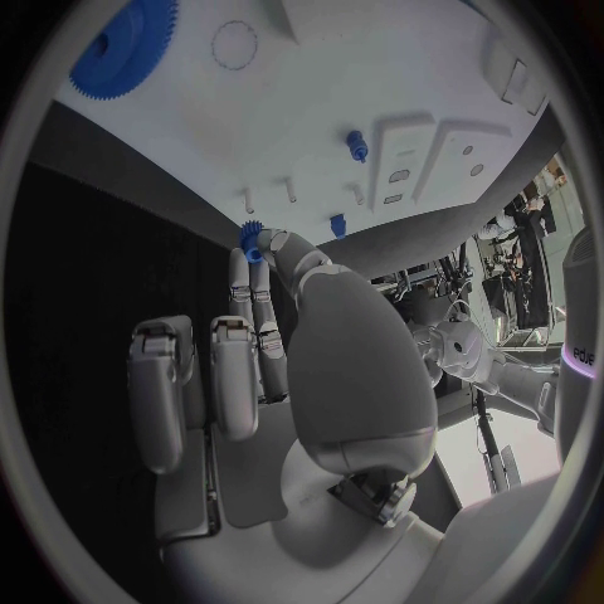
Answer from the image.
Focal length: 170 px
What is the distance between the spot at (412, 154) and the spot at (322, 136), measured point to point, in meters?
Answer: 0.088 m.
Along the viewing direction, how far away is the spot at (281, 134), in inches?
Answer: 3.8 in.
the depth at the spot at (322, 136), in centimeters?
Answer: 10.3 cm.
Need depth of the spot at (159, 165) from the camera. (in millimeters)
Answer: 83 mm.
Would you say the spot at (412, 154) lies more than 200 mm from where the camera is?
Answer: No.
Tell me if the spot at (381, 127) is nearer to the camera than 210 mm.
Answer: Yes.
